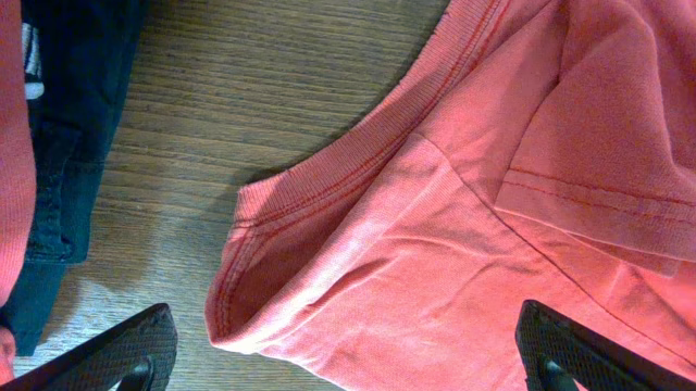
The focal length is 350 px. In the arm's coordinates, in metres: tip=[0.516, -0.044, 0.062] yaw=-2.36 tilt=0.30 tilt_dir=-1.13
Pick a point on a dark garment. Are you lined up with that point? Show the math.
Dark garment: at (88, 27)
Going straight down, the gripper lands at: (333, 254)
Error right in the image ≈ -0.079 m
Error up in the image ≈ 0.084 m
Image right, in the arm's axes = (cos(yaw), sin(yaw)) = (cos(-2.36), sin(-2.36)) = (-0.710, -0.704)
Image up, in the arm's axes = (-sin(yaw), cos(yaw)) = (0.704, -0.710)
Move = error right · image right + error up · image up = -0.079 · (-0.710, -0.704) + 0.084 · (0.704, -0.710) = (0.115, -0.004) m
Target = tip + move = (0.516, -0.044) + (0.115, -0.004) = (0.631, -0.048) m
Length of the move = √(0.115² + (-0.004)²) = 0.115 m
Lined up (within 0.02 m)? 0.115 ≥ 0.02, so no
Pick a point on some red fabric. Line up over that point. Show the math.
Red fabric: at (17, 175)
Going straight down, the gripper lands at: (333, 254)
Error right in the image ≈ -0.092 m
Error up in the image ≈ 0.038 m
Image right, in the arm's axes = (cos(yaw), sin(yaw)) = (cos(-2.36), sin(-2.36)) = (-0.710, -0.704)
Image up, in the arm's axes = (-sin(yaw), cos(yaw)) = (0.704, -0.710)
Move = error right · image right + error up · image up = -0.092 · (-0.710, -0.704) + 0.038 · (0.704, -0.710) = (0.092, 0.038) m
Target = tip + move = (0.516, -0.044) + (0.092, 0.038) = (0.608, -0.006) m
Length of the move = √(0.092² + 0.038²) = 0.100 m
Lined up already (within 0.02 m)? 0.100 ≥ 0.02, so no
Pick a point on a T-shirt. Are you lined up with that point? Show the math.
T-shirt: at (501, 194)
Going straight down, the gripper lands at: (333, 254)
Error right in the image ≈ 0.078 m
Error up in the image ≈ 0.024 m
Image right, in the arm's axes = (cos(yaw), sin(yaw)) = (cos(-2.36), sin(-2.36)) = (-0.710, -0.704)
Image up, in the arm's axes = (-sin(yaw), cos(yaw)) = (0.704, -0.710)
Move = error right · image right + error up · image up = 0.078 · (-0.710, -0.704) + 0.024 · (0.704, -0.710) = (-0.038, -0.072) m
Target = tip + move = (0.516, -0.044) + (-0.038, -0.072) = (0.478, -0.116) m
Length of the move = √((-0.038)² + (-0.072)²) = 0.081 m
Lined up (within 0.02 m)? 0.081 ≥ 0.02, so no
